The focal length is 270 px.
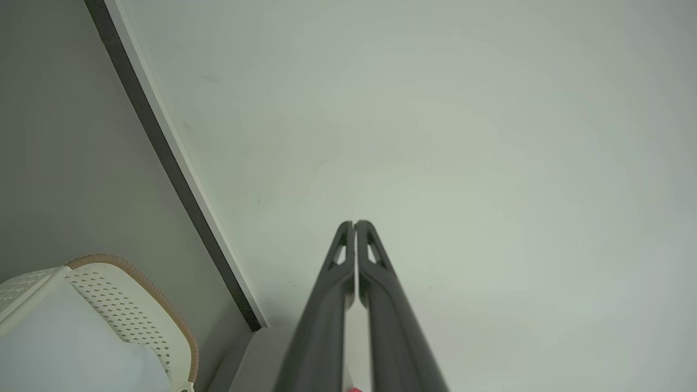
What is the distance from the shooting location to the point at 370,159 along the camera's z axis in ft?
1.896

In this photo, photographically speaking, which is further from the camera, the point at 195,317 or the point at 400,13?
the point at 195,317

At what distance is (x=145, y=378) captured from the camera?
435 millimetres

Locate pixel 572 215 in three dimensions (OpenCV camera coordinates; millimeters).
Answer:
(516, 20, 602)

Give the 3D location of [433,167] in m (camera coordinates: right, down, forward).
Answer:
(0.181, -0.086, 0.577)

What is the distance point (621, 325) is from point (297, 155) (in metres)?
1.052

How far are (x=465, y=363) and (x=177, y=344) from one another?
86.4cm

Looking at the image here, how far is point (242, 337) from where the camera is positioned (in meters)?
0.828

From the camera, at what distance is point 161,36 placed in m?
0.491

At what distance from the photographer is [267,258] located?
2.415 feet

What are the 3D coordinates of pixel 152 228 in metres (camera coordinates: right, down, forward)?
(-0.429, 0.047, 0.568)

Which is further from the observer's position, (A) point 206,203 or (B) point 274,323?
(B) point 274,323

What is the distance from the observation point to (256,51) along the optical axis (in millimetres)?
494

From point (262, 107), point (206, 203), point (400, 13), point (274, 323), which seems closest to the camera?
point (400, 13)

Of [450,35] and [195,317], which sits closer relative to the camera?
[450,35]

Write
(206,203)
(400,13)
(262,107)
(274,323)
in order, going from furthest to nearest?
(274,323), (206,203), (262,107), (400,13)

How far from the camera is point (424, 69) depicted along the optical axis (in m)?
0.489

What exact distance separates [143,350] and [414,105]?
673 millimetres

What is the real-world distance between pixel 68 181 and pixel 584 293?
1.176 meters

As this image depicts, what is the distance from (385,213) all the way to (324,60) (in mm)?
351

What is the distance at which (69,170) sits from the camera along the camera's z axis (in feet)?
1.369

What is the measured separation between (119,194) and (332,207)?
43.3 cm

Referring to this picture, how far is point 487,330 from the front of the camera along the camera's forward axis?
2.632ft
